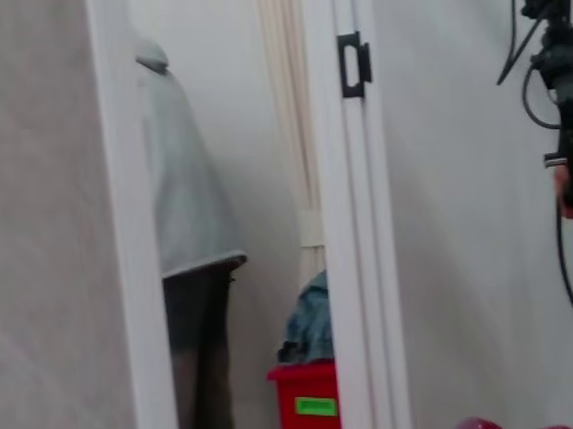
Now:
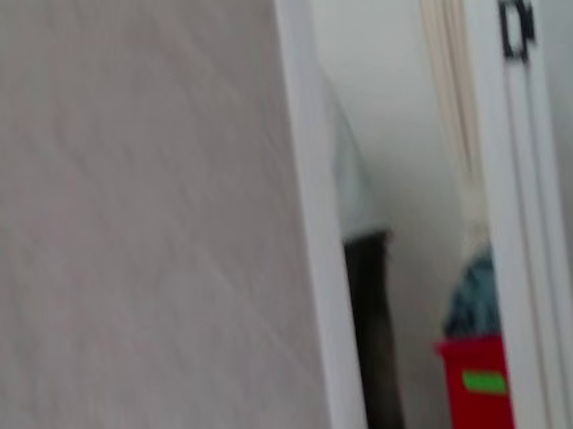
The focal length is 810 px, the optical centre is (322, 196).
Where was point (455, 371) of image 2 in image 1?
[287, 395]
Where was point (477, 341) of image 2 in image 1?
[310, 366]
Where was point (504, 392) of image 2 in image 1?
[335, 414]
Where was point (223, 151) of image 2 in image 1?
[20, 209]
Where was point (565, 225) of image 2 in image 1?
[396, 257]
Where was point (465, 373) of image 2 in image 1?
[298, 398]
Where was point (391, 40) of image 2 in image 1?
[230, 56]
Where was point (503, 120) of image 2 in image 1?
[338, 151]
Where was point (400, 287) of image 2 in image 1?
[236, 307]
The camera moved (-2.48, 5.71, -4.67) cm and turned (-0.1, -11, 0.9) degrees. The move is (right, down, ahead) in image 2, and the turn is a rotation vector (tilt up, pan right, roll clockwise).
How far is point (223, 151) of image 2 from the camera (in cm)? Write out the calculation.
Same point in image 1: (20, 209)
Lens distortion: small
With the camera's turn undone = (20, 209) rotated by (0.1, 11, -0.9) degrees = (187, 210)
Disparity in y = 210 - 151 = 59 px
Pixels from centre = 210 - 196 = 14 px
Depth = (focal length * move down - pixels from centre * move ahead) / disparity = (810 * 5.71 - 14 * (-4.67)) / 59 = (4625.1 - (-65.38)) / 59 = 4690.48 / 59 = 79.5 cm
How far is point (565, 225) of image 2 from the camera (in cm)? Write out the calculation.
Same point in image 1: (396, 257)
Lens distortion: small
With the camera's turn undone = (396, 257) rotated by (0.1, 11, -0.9) degrees = (559, 255)
Disparity in y = 255 - 225 = 30 px
Pixels from centre = 255 - 196 = 59 px
Depth = (focal length * move down - pixels from centre * move ahead) / disparity = (810 * 5.71 - 59 * (-4.67)) / 30 = (4625.1 - (-275.53)) / 30 = 4900.63 / 30 = 163.4 cm
